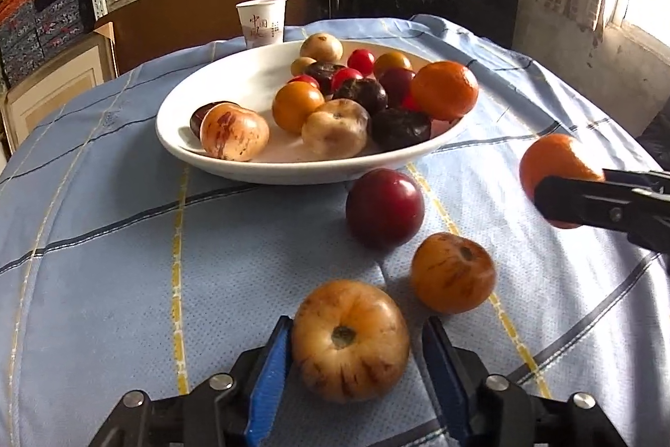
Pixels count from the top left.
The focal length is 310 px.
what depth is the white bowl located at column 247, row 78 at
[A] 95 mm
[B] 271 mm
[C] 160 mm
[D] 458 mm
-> [B] 271 mm
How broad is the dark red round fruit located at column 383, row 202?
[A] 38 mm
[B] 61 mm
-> [A] 38 mm
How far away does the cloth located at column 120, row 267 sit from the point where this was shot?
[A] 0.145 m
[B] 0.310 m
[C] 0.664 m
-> [A] 0.145 m
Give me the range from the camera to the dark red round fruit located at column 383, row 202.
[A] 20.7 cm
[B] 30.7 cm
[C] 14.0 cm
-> [C] 14.0 cm
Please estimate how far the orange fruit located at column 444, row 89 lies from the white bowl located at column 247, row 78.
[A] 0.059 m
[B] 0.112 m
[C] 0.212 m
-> [C] 0.212 m
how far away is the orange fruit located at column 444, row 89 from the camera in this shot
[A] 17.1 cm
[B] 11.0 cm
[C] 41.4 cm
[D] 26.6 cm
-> [A] 17.1 cm
